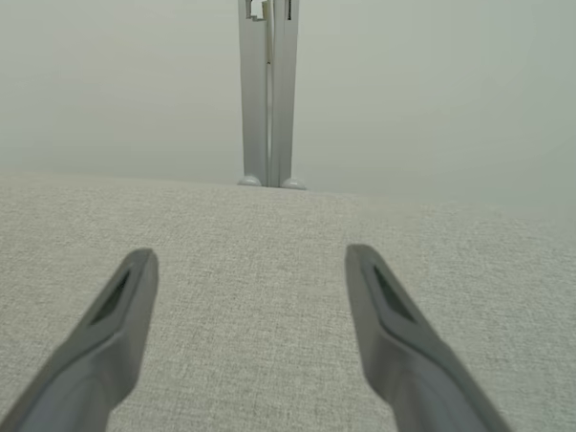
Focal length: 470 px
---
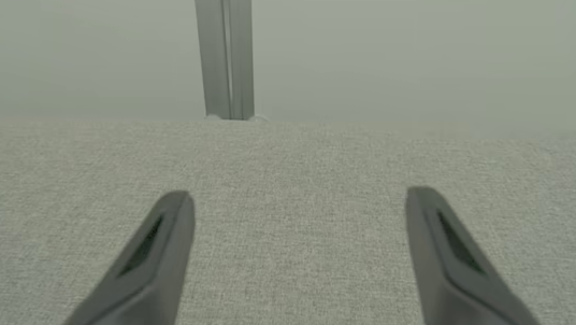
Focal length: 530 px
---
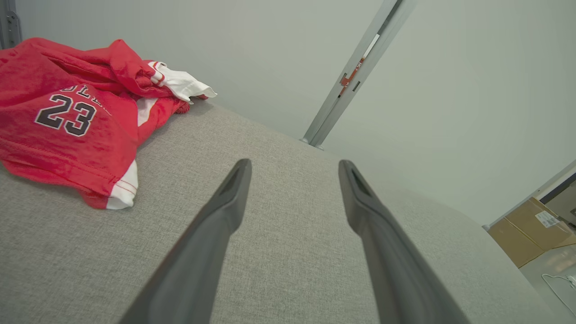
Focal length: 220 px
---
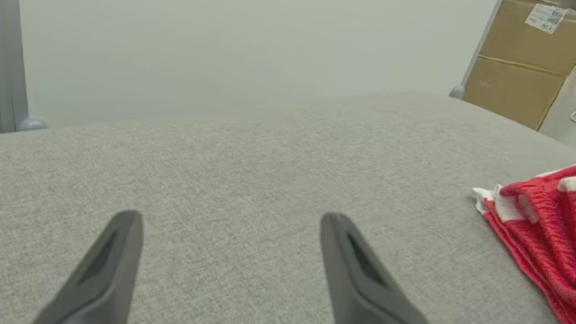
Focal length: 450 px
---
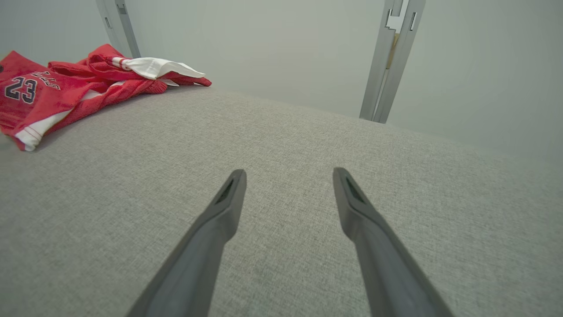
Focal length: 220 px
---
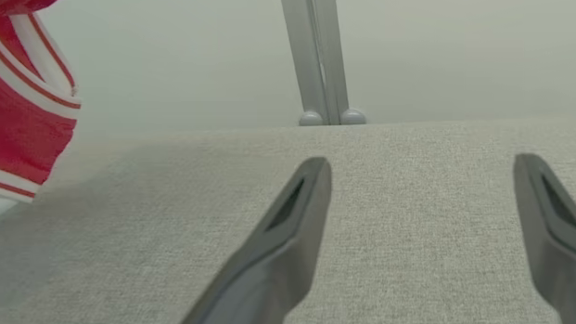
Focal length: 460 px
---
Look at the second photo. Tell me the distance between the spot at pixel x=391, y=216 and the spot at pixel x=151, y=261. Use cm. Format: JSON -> {"result_cm": 26.1}
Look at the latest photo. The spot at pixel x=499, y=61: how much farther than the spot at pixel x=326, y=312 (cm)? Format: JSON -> {"result_cm": 37.4}
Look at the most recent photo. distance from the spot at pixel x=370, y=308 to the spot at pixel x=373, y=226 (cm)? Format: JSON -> {"result_cm": 6.1}
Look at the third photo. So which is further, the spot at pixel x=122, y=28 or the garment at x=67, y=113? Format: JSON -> {"result": "spot at pixel x=122, y=28"}
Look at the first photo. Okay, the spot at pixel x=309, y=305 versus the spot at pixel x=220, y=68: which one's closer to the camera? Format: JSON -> {"result": "spot at pixel x=309, y=305"}
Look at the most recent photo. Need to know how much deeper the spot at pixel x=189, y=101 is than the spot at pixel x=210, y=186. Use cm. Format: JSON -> {"result_cm": 43.2}
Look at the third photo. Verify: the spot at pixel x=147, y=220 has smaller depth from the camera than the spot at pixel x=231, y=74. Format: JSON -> {"result": true}
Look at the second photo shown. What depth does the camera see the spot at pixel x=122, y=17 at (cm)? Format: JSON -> {"result_cm": 74.0}
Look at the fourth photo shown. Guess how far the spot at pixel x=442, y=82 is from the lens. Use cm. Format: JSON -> {"result_cm": 111.6}
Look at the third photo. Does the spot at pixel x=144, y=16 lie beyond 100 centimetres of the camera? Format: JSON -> {"result": false}
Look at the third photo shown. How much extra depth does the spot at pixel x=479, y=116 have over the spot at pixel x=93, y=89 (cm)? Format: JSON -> {"result_cm": 48.9}
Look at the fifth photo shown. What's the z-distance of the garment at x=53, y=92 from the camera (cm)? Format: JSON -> {"result_cm": 27.2}
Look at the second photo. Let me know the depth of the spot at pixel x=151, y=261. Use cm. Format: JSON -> {"result_cm": 8.9}
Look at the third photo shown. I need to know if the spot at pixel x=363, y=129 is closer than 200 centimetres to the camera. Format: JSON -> {"result": true}
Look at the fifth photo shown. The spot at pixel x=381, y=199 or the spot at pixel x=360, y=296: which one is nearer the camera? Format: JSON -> {"result": "spot at pixel x=360, y=296"}
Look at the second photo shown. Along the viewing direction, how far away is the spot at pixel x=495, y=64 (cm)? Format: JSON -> {"result_cm": 72.3}
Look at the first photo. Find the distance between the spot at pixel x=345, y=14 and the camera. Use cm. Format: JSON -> {"result_cm": 60.8}
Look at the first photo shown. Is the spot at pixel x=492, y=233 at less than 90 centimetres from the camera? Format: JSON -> {"result": true}
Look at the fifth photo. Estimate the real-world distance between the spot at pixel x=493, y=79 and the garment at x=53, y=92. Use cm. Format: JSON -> {"result_cm": 76.6}
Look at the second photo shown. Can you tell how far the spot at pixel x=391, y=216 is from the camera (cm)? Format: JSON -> {"result_cm": 33.4}
